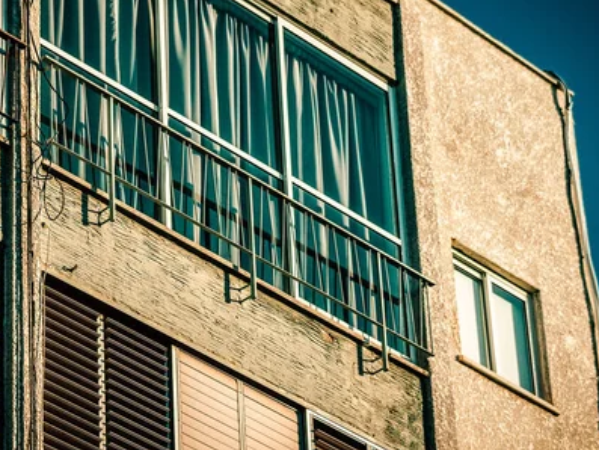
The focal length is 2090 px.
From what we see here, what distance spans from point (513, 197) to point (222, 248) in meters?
4.49

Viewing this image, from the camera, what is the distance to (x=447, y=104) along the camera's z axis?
20023mm

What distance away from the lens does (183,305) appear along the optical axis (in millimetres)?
15693

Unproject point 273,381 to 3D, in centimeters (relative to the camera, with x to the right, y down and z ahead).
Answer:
(-20, 121, 1619)

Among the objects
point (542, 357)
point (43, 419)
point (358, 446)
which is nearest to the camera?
point (43, 419)

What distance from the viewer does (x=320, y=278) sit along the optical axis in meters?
17.6

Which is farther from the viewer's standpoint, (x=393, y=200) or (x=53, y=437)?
(x=393, y=200)

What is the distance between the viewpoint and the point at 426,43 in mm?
20095

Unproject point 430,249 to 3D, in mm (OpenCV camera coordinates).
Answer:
(1166, 221, 18603)

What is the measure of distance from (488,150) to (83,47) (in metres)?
5.23

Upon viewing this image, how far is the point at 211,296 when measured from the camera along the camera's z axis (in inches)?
629

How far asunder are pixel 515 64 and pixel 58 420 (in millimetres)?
8491

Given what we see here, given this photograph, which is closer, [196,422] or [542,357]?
[196,422]

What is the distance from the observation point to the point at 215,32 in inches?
698

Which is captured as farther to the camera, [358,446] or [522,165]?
[522,165]

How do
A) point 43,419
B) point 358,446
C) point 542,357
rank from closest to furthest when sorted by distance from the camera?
point 43,419, point 358,446, point 542,357

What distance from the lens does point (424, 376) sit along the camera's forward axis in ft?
58.2

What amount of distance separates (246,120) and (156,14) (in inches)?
48.0

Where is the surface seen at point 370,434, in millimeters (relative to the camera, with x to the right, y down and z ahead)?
(573, 1688, 16911)

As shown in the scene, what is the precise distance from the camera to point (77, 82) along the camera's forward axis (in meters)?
16.1

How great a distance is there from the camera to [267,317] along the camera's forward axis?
16408mm

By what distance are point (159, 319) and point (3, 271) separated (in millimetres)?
1464

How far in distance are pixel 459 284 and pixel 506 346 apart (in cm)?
80
